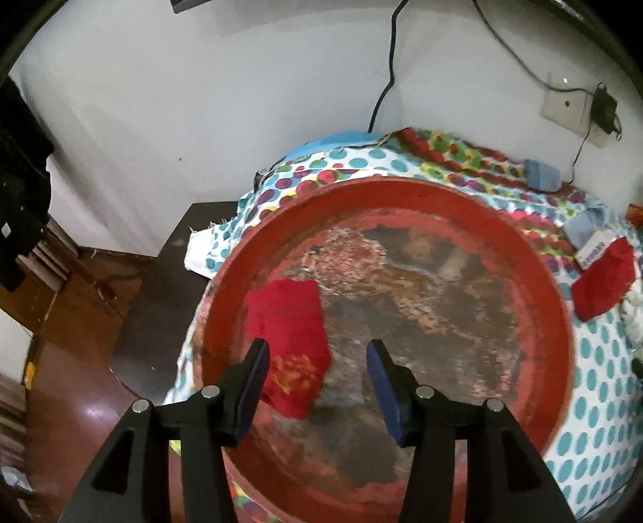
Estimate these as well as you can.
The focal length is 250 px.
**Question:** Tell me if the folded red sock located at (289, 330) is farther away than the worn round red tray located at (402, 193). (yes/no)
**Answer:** no

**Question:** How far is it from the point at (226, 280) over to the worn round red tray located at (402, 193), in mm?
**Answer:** About 202 mm, straight-line.

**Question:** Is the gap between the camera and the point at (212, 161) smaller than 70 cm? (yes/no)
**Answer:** yes

